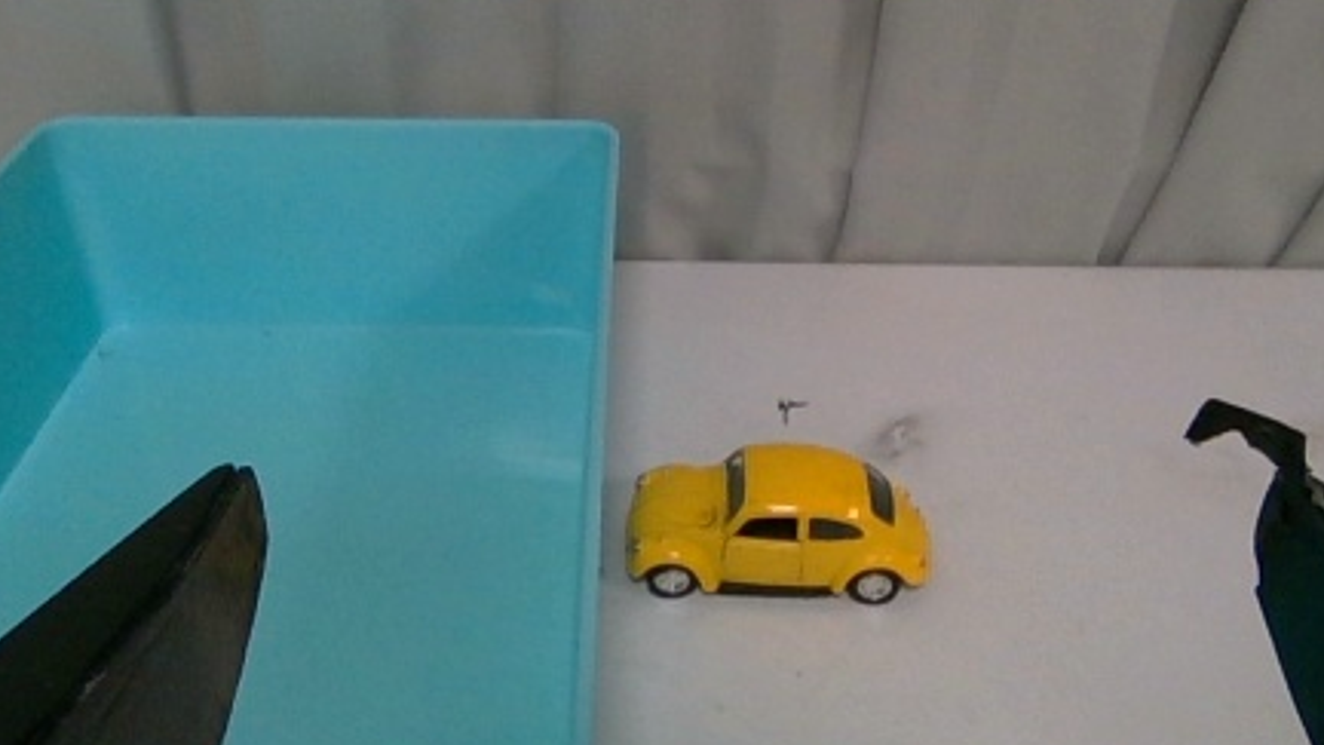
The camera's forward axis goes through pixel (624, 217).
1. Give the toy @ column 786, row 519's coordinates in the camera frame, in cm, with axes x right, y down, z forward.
5.5, 10.2, 41.3
